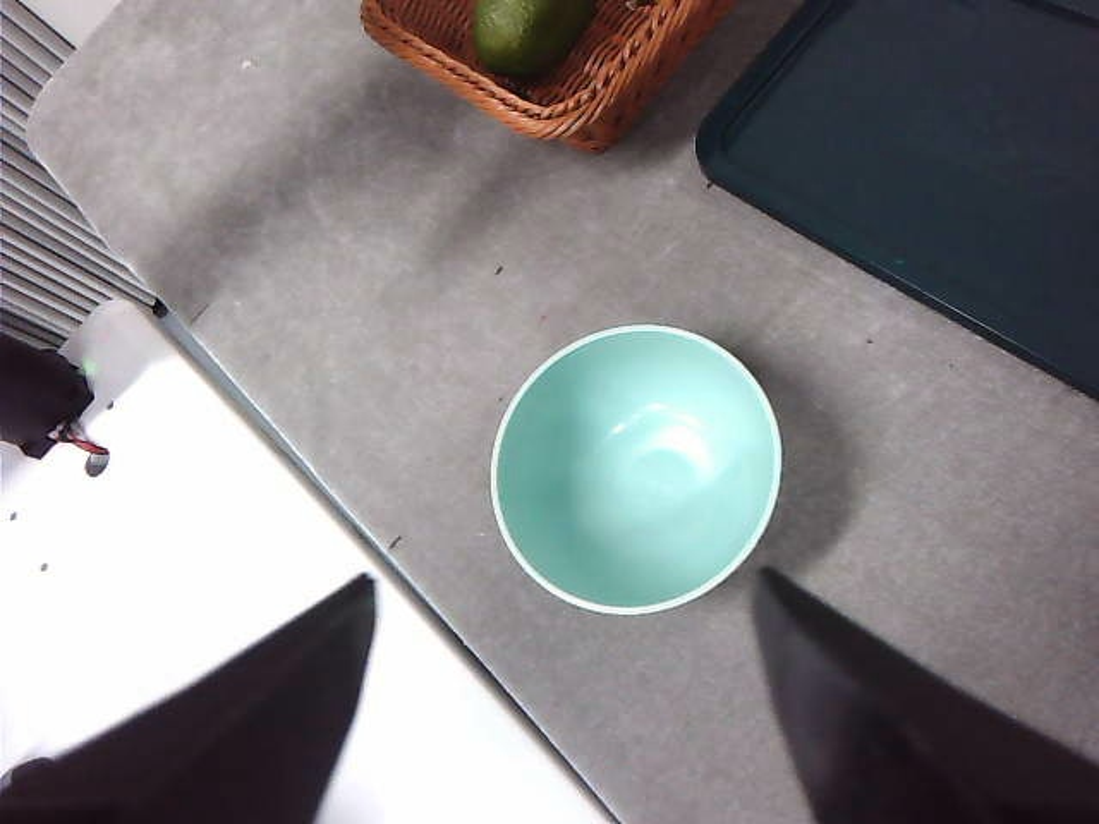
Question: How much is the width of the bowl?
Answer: 11.9 centimetres

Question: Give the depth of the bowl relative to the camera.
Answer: 36.5 centimetres

